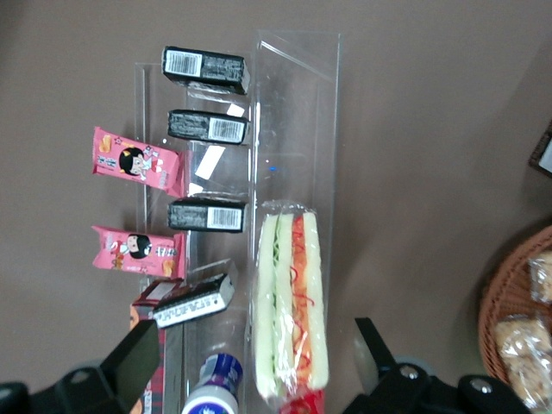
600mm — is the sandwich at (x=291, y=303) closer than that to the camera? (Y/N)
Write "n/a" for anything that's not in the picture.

Y

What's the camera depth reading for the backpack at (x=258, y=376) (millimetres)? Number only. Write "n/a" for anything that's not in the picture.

n/a

